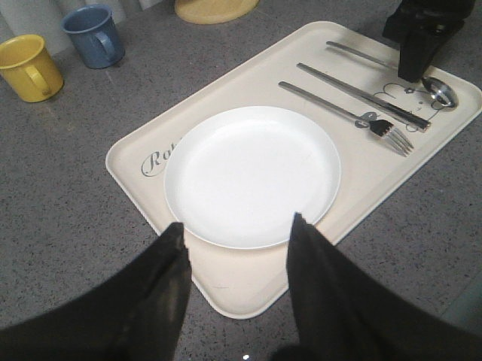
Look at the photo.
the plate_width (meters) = 0.18
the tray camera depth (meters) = 0.33
